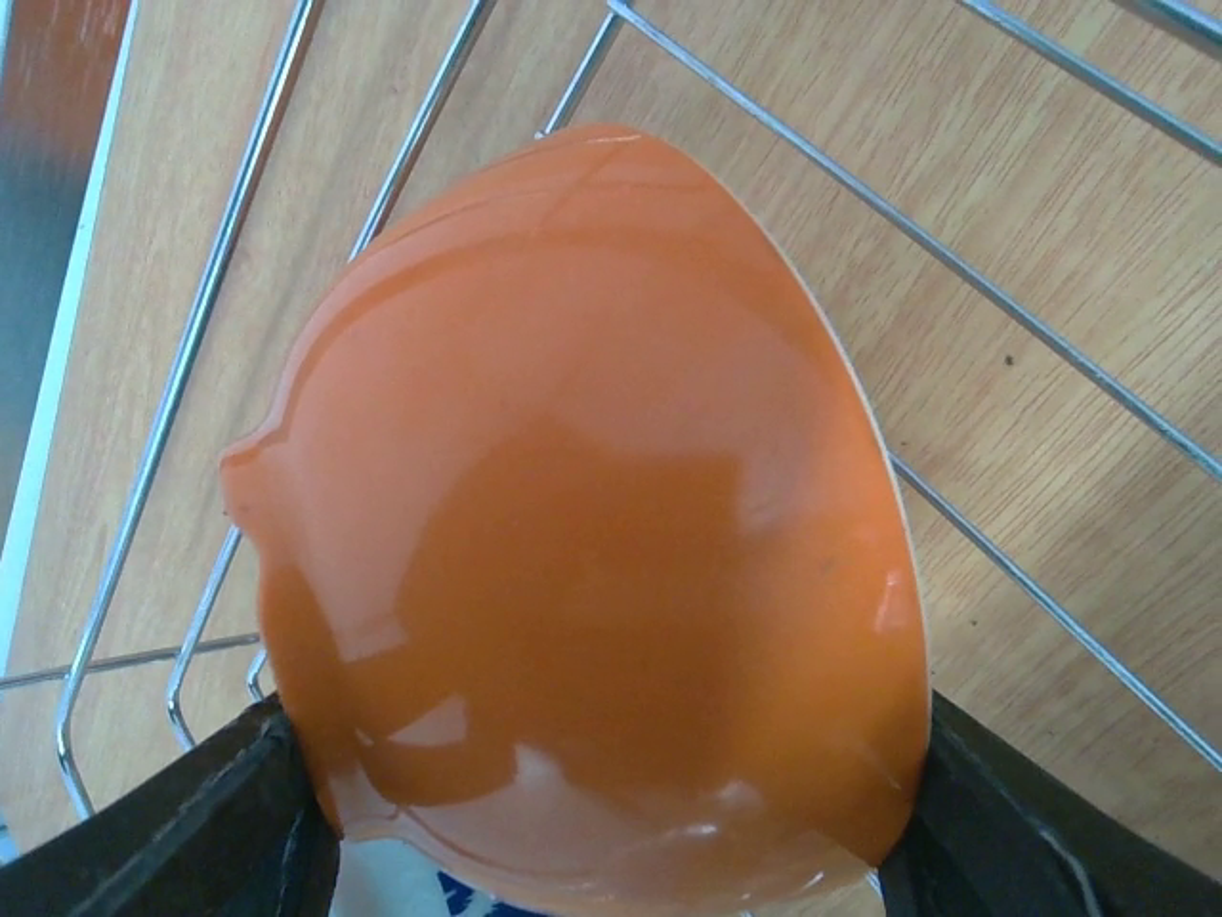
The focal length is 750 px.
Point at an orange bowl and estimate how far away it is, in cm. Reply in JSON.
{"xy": [562, 488], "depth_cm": 7.1}
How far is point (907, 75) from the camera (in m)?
0.143
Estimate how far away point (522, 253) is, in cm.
7.4
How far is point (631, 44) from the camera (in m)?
0.176
